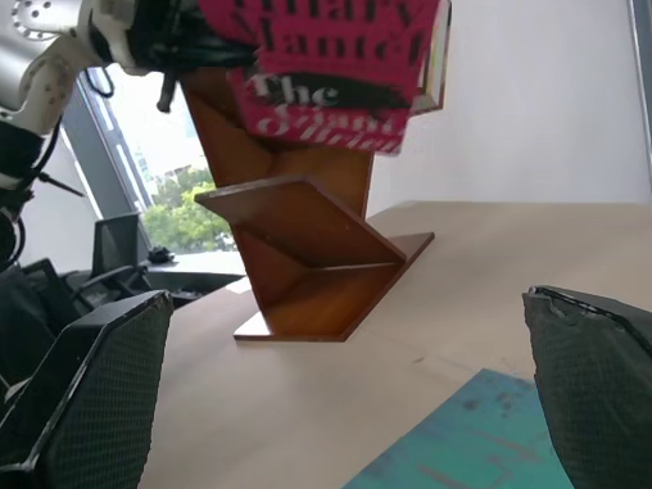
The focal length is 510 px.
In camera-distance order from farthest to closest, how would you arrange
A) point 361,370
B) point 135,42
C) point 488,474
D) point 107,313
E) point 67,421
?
1. point 361,370
2. point 135,42
3. point 488,474
4. point 107,313
5. point 67,421

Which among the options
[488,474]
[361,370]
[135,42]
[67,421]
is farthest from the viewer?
[361,370]

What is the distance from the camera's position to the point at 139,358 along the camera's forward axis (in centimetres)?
8.2

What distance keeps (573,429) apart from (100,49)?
0.386 m

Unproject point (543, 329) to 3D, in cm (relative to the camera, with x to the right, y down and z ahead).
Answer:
(4.1, 1.6, 9.6)

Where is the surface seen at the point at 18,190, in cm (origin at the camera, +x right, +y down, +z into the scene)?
(-24.6, -4.3, 39.0)

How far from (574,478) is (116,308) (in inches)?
3.19

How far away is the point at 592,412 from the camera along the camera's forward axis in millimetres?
78

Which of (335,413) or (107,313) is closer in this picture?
(107,313)

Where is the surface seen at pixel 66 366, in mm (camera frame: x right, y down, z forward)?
(-35, 17, 66)

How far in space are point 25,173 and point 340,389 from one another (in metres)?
0.314

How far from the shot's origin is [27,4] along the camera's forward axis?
13.85 inches

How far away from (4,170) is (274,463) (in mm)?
304

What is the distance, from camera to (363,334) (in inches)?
20.12

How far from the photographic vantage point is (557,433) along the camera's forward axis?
90 mm

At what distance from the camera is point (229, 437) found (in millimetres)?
420

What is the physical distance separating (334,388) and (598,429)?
0.376 meters

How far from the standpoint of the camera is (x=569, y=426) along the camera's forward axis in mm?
85

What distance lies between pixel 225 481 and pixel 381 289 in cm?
28.4

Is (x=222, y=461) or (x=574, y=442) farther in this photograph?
(x=222, y=461)

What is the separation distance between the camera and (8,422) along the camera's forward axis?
58 mm

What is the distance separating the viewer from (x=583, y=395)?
8.1cm
